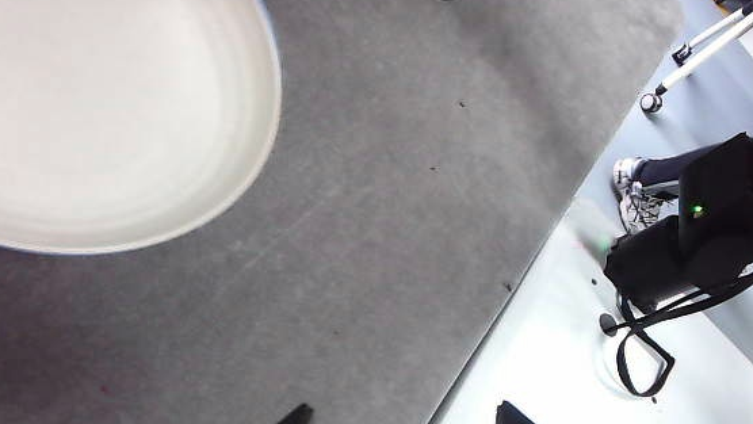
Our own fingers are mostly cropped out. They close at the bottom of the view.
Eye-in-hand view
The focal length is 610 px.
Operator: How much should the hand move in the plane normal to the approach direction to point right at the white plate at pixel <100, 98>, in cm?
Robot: Left 14.6 cm, up 4.6 cm
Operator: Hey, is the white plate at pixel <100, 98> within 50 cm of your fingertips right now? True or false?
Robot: True
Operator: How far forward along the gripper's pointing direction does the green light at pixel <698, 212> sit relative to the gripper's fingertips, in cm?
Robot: About 35.8 cm
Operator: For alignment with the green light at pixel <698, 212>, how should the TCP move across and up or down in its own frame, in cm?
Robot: Right 22.3 cm, down 5.2 cm
